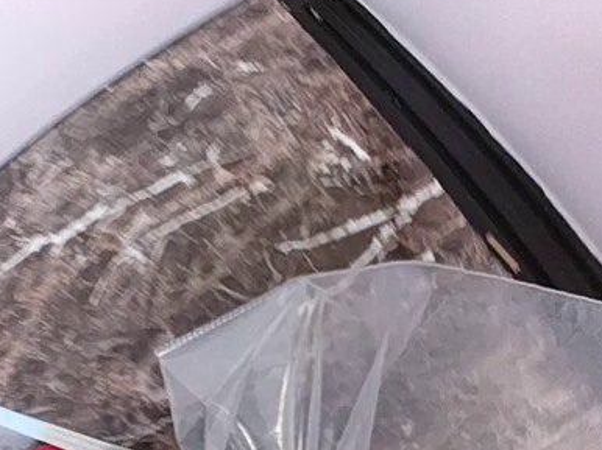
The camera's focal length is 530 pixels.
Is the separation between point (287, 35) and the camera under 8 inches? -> nope
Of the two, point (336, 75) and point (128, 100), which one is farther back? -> point (128, 100)
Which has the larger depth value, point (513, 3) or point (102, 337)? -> point (102, 337)
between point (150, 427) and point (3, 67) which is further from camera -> point (3, 67)
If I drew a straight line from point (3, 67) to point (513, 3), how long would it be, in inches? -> about 18.1 inches
